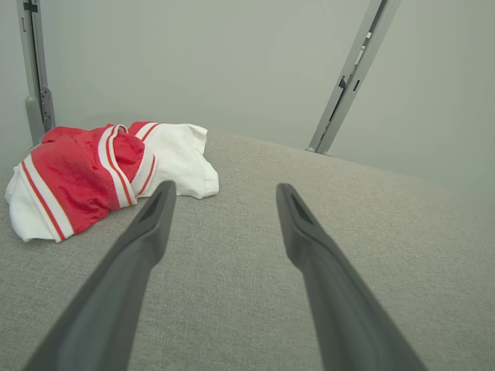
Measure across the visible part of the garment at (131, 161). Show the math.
Real size ~ 23.9 cm
Opposite edges: (6, 200), (205, 139)
Apparent size = sqrt((205 - 6)**2 + (200 - 139)**2) = 208 px
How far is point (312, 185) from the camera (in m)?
0.407
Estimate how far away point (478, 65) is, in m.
0.733
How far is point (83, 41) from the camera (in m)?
0.799
